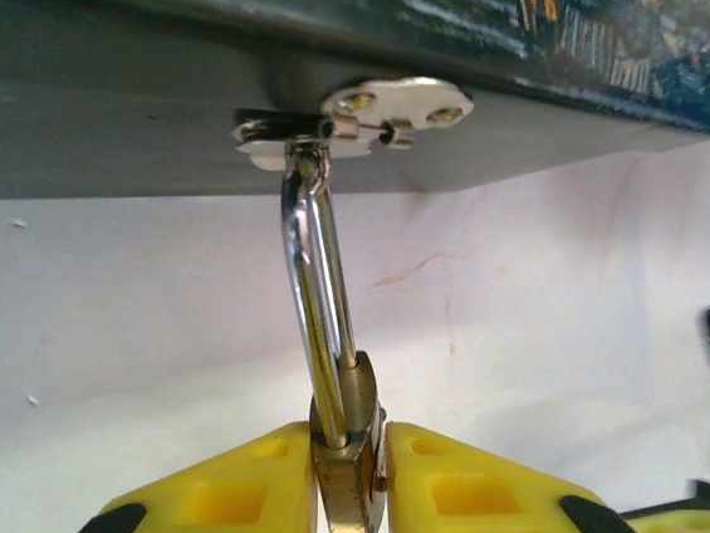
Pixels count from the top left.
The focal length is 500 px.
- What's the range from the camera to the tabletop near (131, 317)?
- Approx. 0.110 metres.
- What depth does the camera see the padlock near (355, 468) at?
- Approx. 0.077 metres.
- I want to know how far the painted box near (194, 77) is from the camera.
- Approx. 0.045 metres.
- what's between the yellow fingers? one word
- padlock
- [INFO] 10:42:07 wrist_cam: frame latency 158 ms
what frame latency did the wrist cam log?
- The wrist cam logged a frame latency of 158 ms.
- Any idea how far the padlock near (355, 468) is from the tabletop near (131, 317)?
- Approx. 0.064 metres.
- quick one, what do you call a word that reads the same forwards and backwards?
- a palindrome
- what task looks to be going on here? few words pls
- handling a padlock on a latch
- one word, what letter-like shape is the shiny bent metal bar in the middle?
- U
